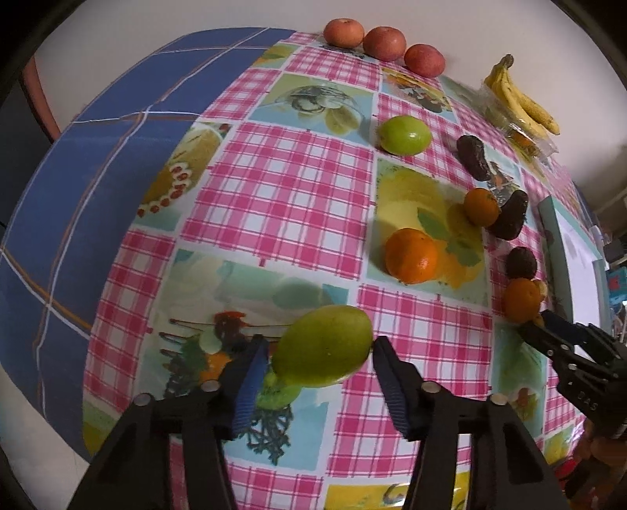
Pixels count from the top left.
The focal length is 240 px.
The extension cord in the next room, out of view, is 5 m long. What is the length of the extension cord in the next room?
5 m
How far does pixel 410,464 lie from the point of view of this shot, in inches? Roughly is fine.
4
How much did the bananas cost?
I can't tell the price of the bananas from a photo.
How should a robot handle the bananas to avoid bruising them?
Grip gently, without squeezing
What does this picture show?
Black robot grippers are over a table with a pink checked, fruit-patterned cloth, where various fruits are laid out and one gripper is around a green-yellow fruit.
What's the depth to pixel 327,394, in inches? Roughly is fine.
5
